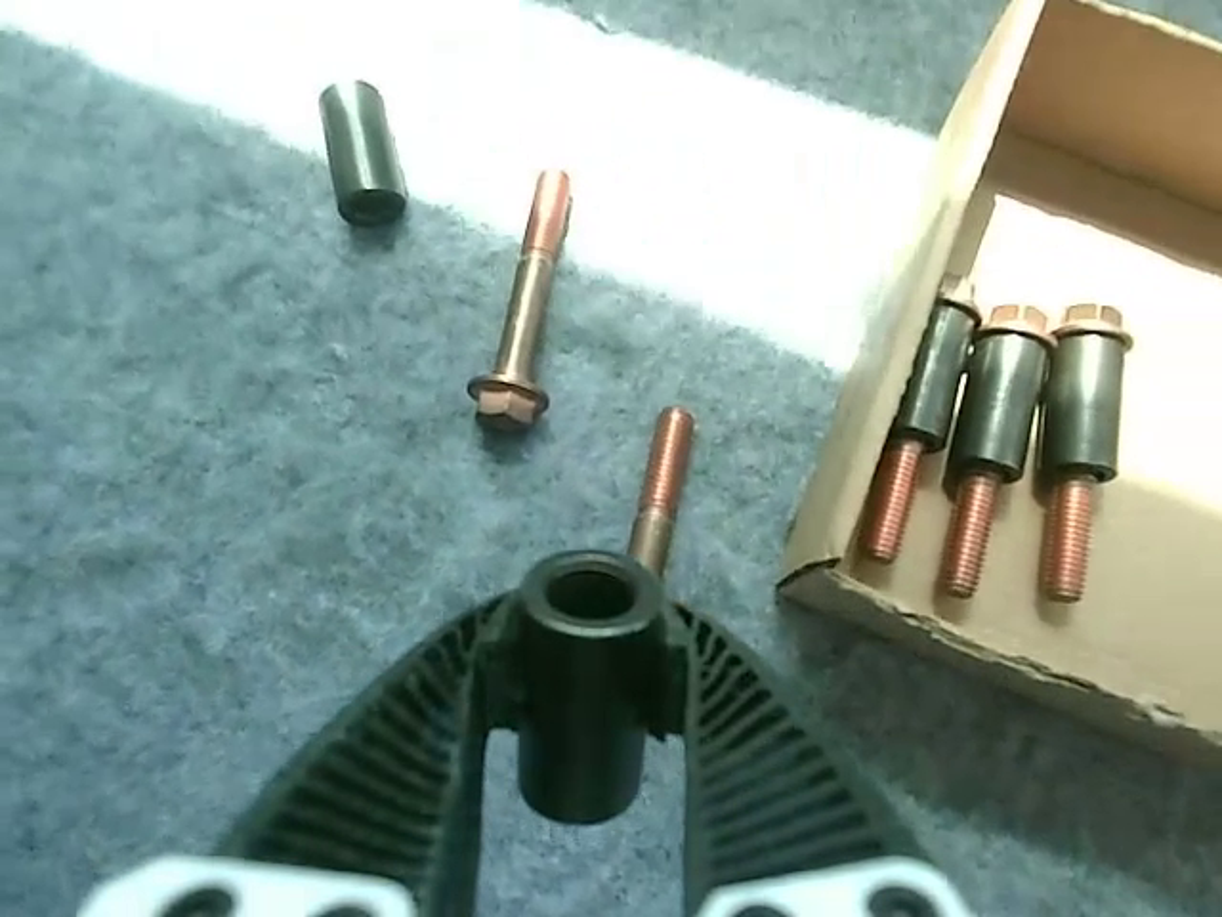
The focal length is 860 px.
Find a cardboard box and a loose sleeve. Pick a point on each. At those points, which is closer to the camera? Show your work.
Cardboard box: at (917, 325), depth ≈ 18.0 cm
Loose sleeve: at (359, 151), depth ≈ 22.4 cm
Depths: 18.0 < 22.4
Answer: cardboard box
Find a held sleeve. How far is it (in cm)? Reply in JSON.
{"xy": [577, 734], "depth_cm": 11.8}
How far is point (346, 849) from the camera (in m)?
0.080
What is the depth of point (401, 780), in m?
0.089
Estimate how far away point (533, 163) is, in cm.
24.4
